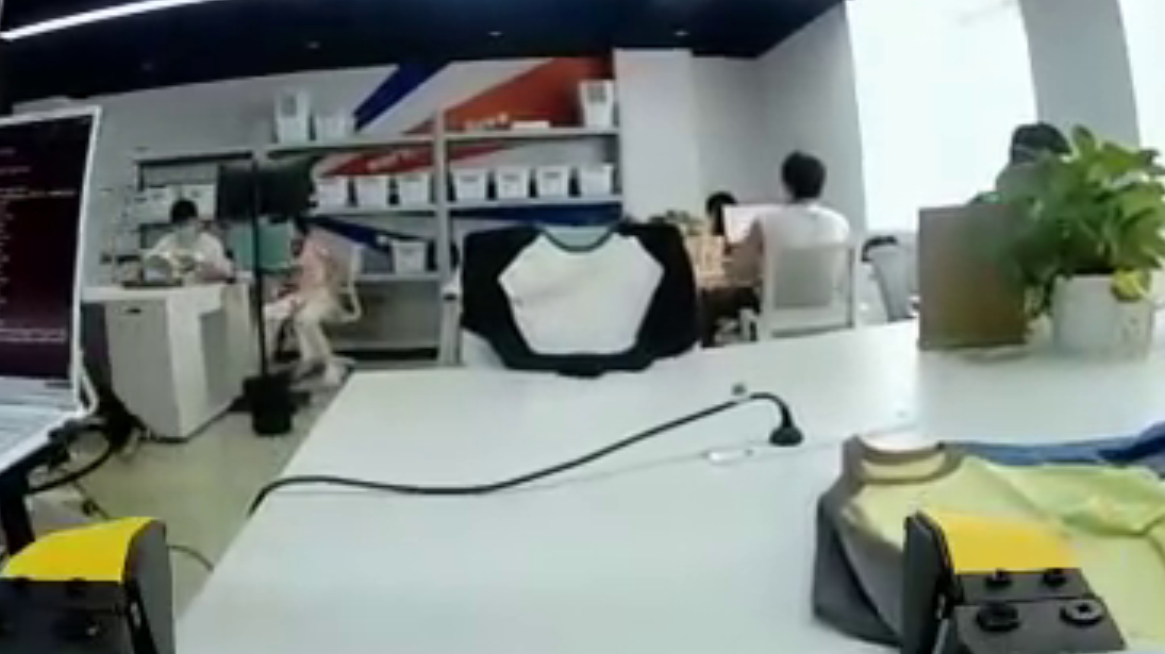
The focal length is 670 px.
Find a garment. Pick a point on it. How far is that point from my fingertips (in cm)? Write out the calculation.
Where the fingertips would meet: pixel (530, 486), depth ≈ 12.4 cm
Garment: pixel (608, 307), depth ≈ 131.0 cm
Ahead = object depth − fingertip depth = 131.0 − 12.4 = 118.6 cm
Right of the fingertips ≈ 13.0 cm
Down from the fingertips ≈ 10.6 cm
Straight-line distance = √(ahead² + right² + down²) = √(118.6² + 13.0² + 10.6²) = 119.8 cm
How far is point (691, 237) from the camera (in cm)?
332.8
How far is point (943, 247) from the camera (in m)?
1.029
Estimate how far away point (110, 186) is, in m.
5.280
